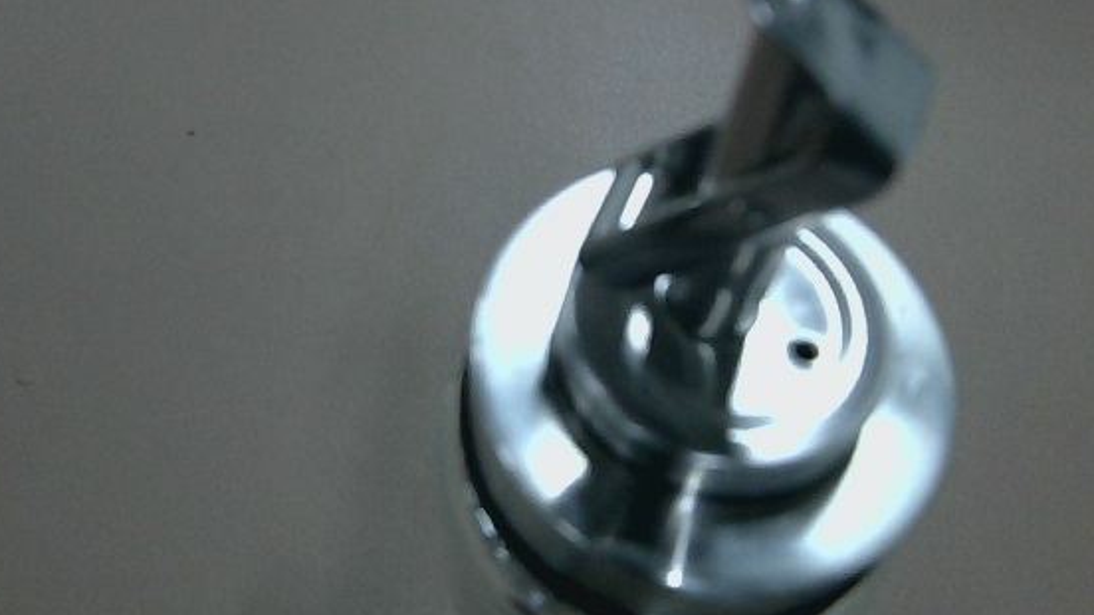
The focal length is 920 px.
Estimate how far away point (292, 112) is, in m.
0.31
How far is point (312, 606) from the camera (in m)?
0.23
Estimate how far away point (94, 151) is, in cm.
30.1
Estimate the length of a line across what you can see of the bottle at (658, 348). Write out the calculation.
True span ≈ 5.0 cm
Opposite edges: (513, 234), (898, 536)
Apparent span = √((898 - 513)² + (536 - 234)²) = 489 px
